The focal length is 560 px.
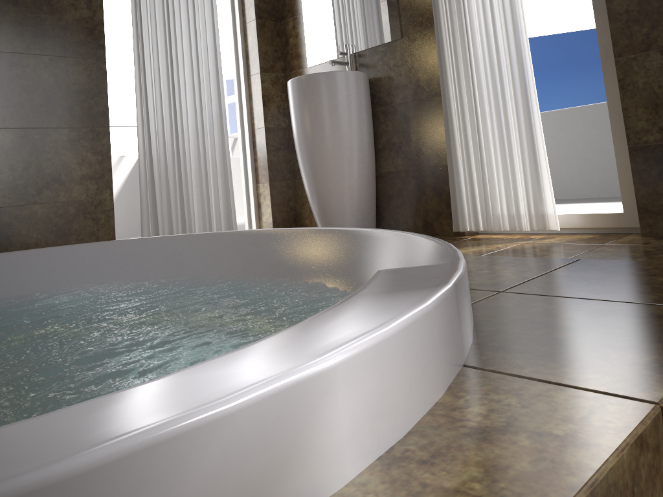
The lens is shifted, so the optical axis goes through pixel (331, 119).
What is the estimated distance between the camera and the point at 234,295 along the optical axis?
1354 millimetres

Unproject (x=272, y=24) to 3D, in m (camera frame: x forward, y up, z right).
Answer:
(3.76, 0.64, -0.40)

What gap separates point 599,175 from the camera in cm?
477

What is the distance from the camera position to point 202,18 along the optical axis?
333 centimetres

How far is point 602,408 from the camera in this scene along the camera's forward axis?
472 millimetres

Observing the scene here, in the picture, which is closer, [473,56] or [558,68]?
[473,56]

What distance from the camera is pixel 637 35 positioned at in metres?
2.20

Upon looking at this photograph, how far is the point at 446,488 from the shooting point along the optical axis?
0.38m

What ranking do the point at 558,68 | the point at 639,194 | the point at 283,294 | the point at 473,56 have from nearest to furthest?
the point at 283,294 < the point at 639,194 < the point at 473,56 < the point at 558,68

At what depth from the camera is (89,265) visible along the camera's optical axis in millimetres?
1751

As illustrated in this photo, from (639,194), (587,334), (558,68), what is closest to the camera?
(587,334)

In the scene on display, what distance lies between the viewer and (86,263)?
175 cm

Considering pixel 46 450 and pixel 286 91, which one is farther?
pixel 286 91

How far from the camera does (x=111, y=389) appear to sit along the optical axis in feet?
2.51

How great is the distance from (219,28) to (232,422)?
3697 millimetres

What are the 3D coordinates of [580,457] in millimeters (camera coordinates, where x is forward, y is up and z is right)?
(398, -241, 177)

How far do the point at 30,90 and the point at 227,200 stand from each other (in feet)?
3.87

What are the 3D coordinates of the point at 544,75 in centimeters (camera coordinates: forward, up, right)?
(1628, 129, 621)

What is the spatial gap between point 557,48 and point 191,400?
1739cm

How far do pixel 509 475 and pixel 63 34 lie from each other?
114 inches

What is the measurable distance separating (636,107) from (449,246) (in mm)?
1656

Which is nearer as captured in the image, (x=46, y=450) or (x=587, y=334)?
(x=46, y=450)

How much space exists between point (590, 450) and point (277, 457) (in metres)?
0.23
